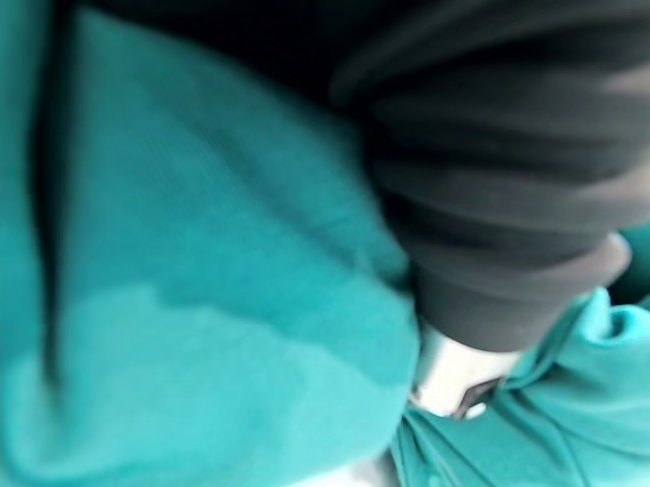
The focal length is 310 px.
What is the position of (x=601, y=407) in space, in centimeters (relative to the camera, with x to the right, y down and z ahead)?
(6.8, 3.9, 7.7)

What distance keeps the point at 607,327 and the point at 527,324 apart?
2.9 cm

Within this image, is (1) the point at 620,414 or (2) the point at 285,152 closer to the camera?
(2) the point at 285,152

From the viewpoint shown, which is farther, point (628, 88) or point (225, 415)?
point (225, 415)

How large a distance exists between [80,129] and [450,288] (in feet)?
0.22

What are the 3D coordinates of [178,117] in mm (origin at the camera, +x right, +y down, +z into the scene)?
(-24, -21, 47)

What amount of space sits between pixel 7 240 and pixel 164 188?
0.073 feet

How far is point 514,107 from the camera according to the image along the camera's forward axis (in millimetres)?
44

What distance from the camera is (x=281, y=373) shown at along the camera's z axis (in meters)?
0.07

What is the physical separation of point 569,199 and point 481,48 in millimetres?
28

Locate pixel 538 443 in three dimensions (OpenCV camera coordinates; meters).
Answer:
(0.061, 0.056, 0.090)

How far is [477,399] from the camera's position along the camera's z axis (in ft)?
0.28

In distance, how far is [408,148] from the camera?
5.5cm

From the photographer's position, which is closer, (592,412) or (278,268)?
(278,268)

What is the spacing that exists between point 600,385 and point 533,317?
0.03m

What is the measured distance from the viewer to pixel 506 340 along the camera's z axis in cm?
6.6

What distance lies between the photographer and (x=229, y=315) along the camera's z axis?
0.186ft

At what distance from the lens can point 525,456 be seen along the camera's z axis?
9.4cm

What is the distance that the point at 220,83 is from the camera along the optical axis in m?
0.05

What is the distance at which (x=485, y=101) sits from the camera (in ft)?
0.14

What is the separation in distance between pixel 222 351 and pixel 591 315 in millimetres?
85
